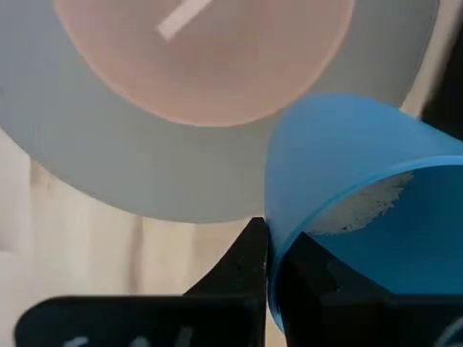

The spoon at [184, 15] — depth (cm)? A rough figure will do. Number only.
24
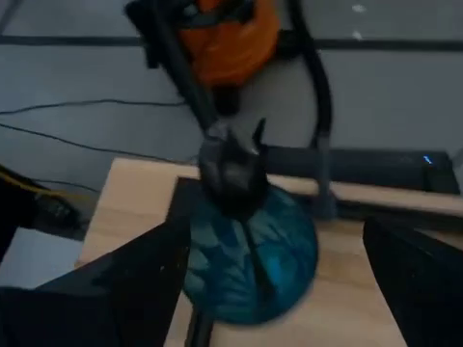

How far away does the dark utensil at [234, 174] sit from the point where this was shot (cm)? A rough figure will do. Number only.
18
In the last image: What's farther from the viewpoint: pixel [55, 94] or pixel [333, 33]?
pixel [55, 94]
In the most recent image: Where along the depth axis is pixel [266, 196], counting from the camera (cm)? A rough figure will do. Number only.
20
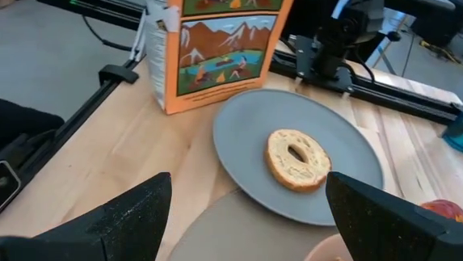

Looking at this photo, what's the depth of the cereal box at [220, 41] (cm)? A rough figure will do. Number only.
37
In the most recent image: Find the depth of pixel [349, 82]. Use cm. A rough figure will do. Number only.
57
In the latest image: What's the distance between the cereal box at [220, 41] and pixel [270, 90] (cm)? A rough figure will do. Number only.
16
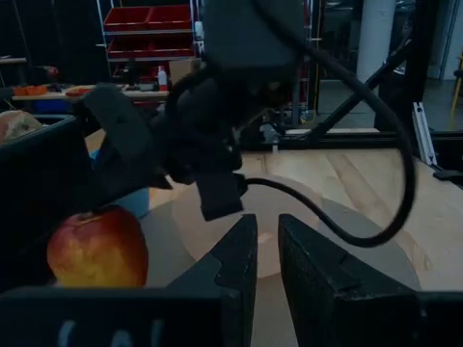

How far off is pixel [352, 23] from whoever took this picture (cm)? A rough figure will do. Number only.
423
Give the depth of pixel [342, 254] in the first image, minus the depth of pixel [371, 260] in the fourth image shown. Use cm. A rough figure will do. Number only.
-23
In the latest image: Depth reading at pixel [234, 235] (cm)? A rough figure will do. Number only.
9
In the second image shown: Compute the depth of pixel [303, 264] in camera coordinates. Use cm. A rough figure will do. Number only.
19
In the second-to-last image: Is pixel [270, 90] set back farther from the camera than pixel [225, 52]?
Yes.
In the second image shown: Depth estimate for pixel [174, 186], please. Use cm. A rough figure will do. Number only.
39
